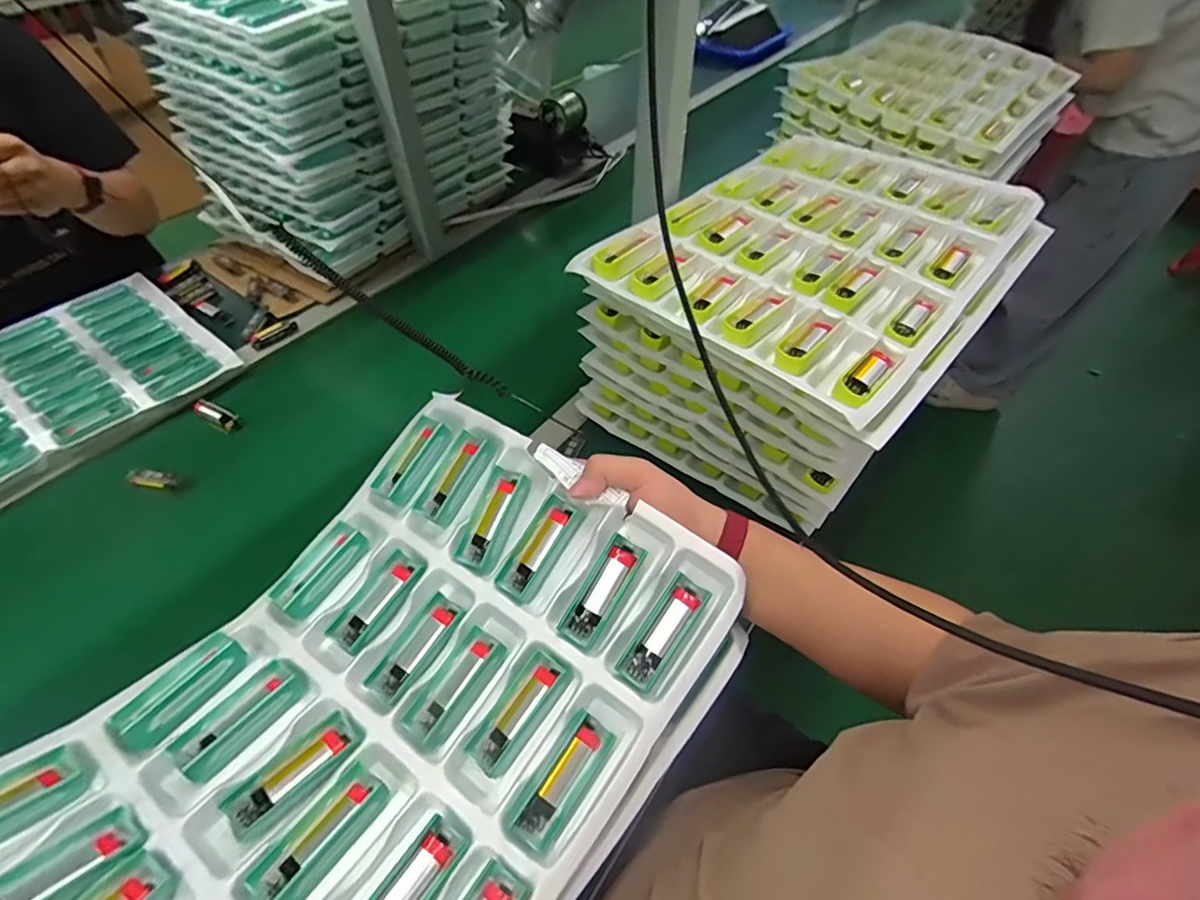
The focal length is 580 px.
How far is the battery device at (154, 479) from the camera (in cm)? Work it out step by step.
Opposite edges: (127, 475), (181, 483)
True span ~ 6.3 cm
Span in the image = sqrt((181 - 127)**2 + (483 - 475)**2) = 55 px
Depth = focal length * true span / span in the image = 580 * 6.3 / 55 = 66.4 cm
